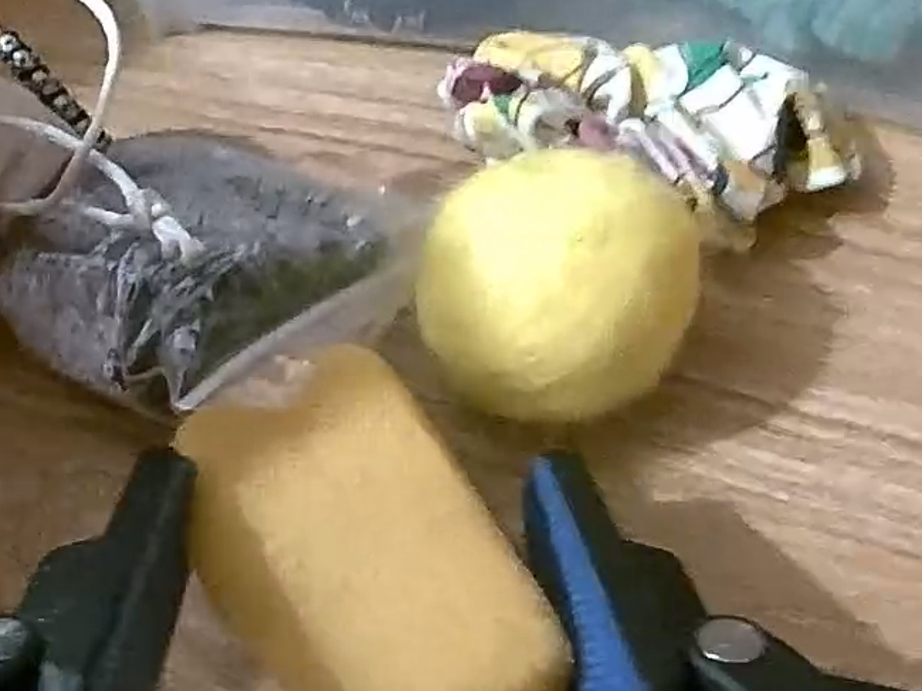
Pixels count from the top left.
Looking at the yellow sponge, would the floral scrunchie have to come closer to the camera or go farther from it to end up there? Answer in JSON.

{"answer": "closer"}

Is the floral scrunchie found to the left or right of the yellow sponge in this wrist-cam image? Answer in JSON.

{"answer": "right"}

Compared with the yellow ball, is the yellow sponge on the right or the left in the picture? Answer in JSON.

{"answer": "left"}

